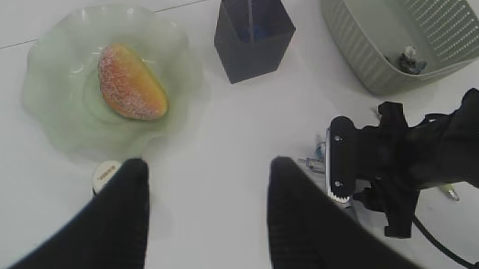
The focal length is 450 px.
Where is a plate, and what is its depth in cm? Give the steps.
Pixel: (62, 95)
Edge pixels: (45, 130), (180, 28)
Apparent size = √((180 - 45)² + (130 - 28)²) = 169 px
True size ≈ 21.5 cm
Distance from the camera = focal length × true size / apparent size = 450 × 21.5 / 169 = 57.2 cm
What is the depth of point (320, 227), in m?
0.08
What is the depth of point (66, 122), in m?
0.57
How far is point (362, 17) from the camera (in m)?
0.69
